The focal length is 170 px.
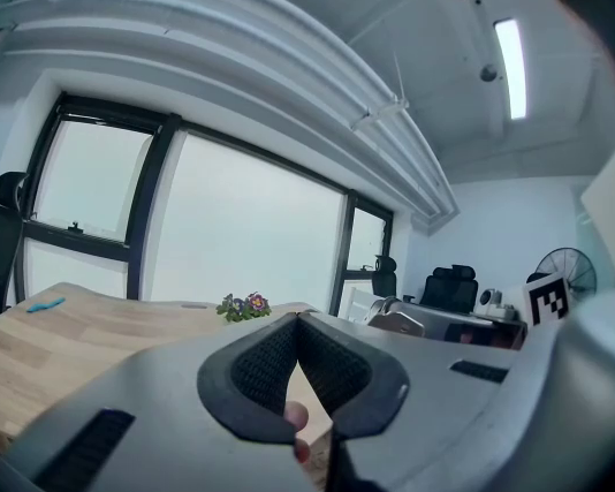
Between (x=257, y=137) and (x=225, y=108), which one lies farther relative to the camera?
(x=257, y=137)

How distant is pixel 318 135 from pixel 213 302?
4.678 feet

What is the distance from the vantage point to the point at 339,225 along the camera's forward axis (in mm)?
1751

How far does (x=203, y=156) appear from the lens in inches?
37.89

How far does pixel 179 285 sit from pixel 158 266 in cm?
18.2

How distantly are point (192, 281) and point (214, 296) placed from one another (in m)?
0.19

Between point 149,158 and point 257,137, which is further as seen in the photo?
point 257,137

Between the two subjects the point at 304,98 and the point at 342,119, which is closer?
the point at 304,98

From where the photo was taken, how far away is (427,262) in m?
2.62

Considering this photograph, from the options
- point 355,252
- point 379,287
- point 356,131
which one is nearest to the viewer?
point 356,131

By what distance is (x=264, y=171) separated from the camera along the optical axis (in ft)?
4.07

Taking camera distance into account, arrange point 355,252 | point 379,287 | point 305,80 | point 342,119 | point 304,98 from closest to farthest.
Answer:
point 305,80 → point 304,98 → point 342,119 → point 379,287 → point 355,252

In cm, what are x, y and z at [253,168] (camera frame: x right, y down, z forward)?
(-40.0, -58.2, 118.9)

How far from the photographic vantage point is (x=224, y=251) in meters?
1.13

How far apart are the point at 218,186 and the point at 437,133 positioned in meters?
3.36

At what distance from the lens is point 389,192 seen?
173.1 centimetres

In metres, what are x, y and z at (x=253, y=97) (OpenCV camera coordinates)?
(-0.305, -0.886, 0.791)

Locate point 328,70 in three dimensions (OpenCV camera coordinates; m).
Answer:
(0.135, -0.913, 0.657)

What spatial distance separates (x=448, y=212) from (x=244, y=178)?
303.4cm

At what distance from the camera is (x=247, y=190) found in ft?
3.86

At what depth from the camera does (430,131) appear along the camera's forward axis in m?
2.24

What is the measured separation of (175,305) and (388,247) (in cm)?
234.7

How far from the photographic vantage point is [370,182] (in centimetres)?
150.0
